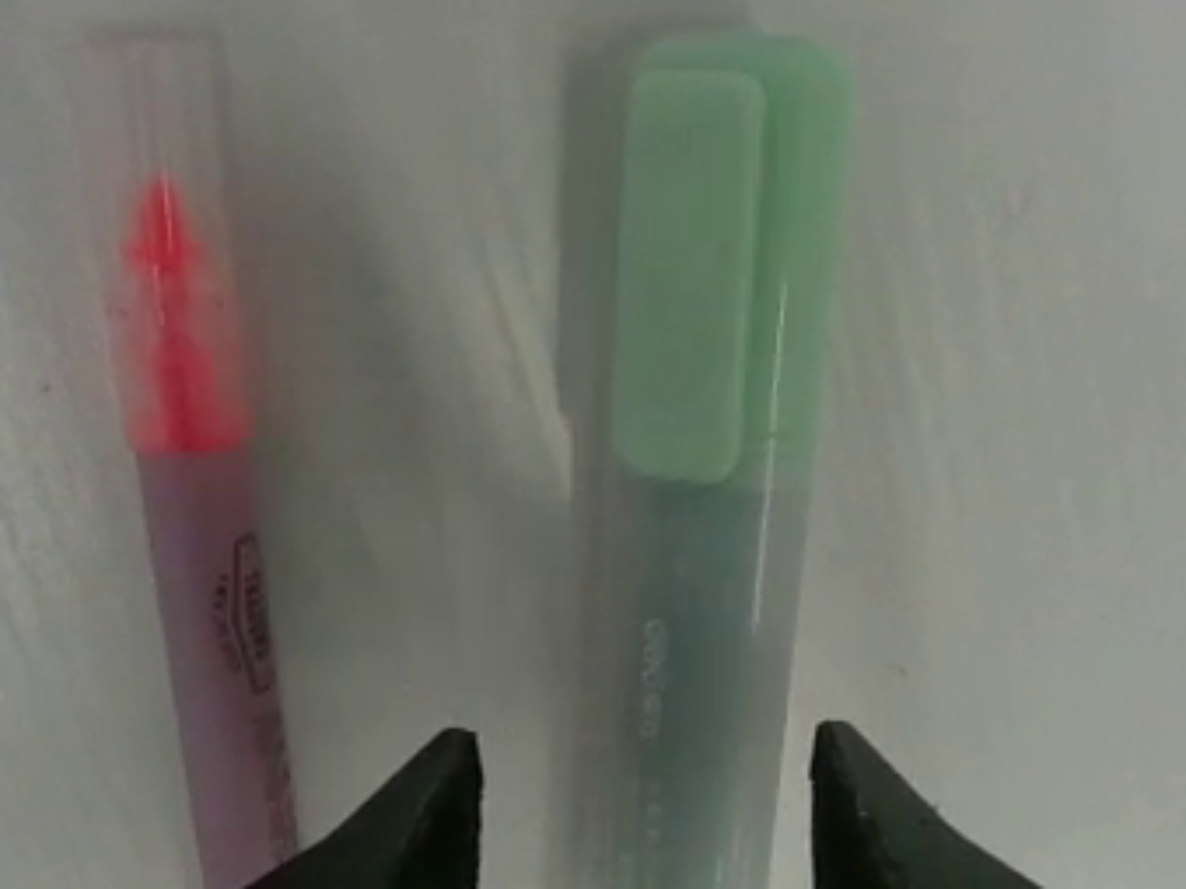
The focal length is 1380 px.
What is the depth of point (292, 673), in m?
0.15
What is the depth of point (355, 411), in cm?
14.9
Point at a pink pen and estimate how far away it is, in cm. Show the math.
Location: (162, 148)
Opposite edges: (139, 468), (251, 458)
Apparent size = sqrt((251 - 139)^2 + (468 - 458)^2) = 112 px
Physical size: about 1.1 cm
Distance from the camera = focal length * physical size / apparent size = 1380 * 1.1 / 112 = 13.6 cm
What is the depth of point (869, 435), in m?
0.17
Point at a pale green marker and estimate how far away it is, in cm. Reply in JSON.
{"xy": [739, 120], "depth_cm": 15.2}
